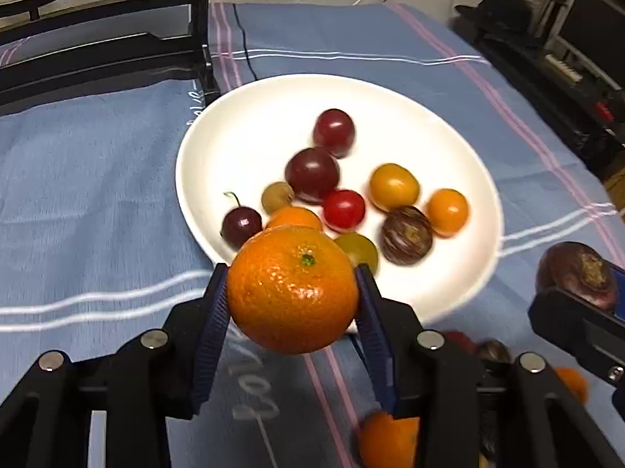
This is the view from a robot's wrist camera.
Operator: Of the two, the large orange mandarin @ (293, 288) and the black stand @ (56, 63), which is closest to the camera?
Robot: the large orange mandarin
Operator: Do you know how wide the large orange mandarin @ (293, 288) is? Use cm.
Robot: 4.1cm
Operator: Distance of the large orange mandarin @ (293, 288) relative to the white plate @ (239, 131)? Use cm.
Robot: 21.9cm
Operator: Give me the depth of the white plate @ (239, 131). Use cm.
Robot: 29.7cm
